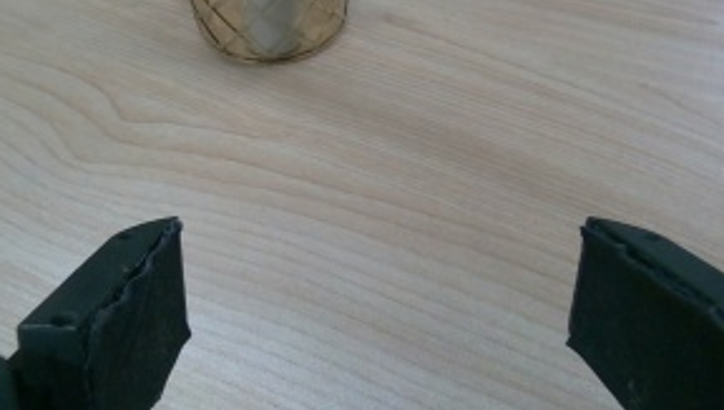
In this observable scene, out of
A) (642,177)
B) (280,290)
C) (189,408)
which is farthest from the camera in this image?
(642,177)

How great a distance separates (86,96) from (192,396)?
14.3 centimetres

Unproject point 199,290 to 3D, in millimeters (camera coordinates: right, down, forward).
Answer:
(-54, 28, 177)

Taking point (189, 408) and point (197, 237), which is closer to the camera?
point (189, 408)

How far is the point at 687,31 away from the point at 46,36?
0.298 meters

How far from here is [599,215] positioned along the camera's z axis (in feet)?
0.649

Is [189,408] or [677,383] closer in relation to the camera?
[677,383]

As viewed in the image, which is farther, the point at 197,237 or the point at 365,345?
the point at 197,237

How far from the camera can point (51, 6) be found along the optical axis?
0.265 m

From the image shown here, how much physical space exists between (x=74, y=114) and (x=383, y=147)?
0.427 ft

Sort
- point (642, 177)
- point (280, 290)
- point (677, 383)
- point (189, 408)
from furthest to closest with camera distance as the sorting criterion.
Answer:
point (642, 177) > point (280, 290) > point (189, 408) > point (677, 383)

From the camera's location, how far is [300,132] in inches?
8.59

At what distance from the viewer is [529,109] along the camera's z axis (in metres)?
0.227

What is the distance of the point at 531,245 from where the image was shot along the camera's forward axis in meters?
0.190

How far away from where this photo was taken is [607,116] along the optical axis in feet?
0.740

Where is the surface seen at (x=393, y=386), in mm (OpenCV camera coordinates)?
(9, 53, 160)

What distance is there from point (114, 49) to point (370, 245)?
15.7 centimetres

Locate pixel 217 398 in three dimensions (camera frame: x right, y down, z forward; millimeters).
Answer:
(-43, 57, 157)

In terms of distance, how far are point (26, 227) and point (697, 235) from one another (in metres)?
0.236

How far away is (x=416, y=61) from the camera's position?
24.4 cm

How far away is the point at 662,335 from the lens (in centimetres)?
7.9

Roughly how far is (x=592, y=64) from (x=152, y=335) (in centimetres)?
22.5

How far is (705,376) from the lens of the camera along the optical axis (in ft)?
0.236
